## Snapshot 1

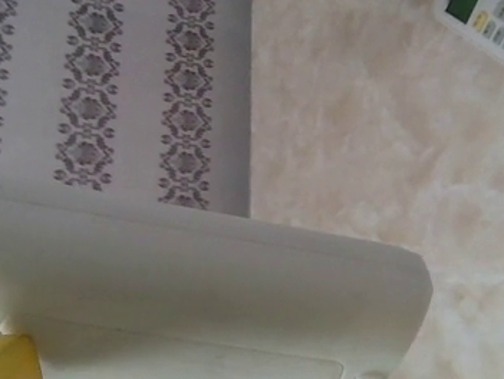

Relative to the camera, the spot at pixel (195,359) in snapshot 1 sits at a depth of 9.9 cm.
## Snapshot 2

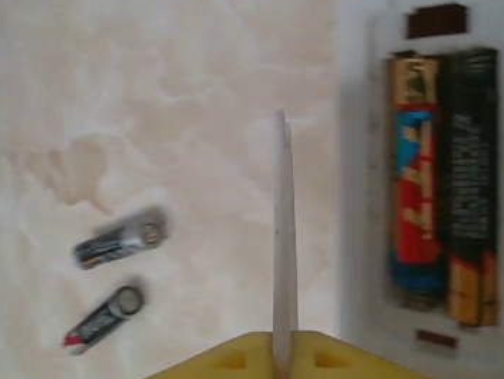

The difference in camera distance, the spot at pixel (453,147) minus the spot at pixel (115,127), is -10.0 cm.
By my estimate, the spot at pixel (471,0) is 8.8 cm from the camera.
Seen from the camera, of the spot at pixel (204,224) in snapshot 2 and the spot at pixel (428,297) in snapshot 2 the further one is the spot at pixel (204,224) in snapshot 2.
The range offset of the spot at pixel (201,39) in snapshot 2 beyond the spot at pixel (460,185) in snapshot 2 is 6.6 cm.
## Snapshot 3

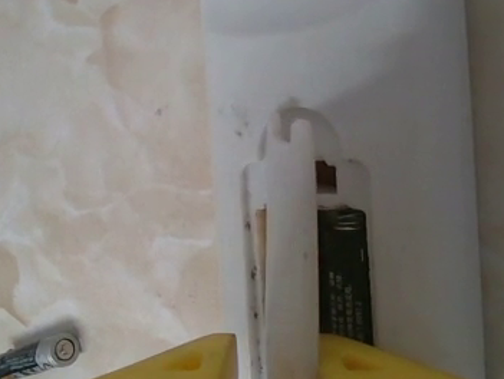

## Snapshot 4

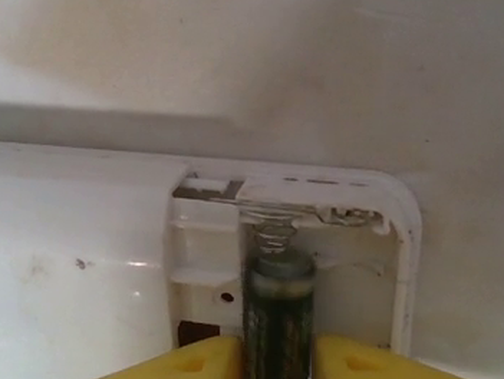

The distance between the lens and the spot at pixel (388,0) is 7.6 cm.
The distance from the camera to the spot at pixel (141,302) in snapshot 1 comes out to 9.2 cm.
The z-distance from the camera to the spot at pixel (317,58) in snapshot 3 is 9.2 cm.
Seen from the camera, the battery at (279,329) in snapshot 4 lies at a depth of 8.5 cm.
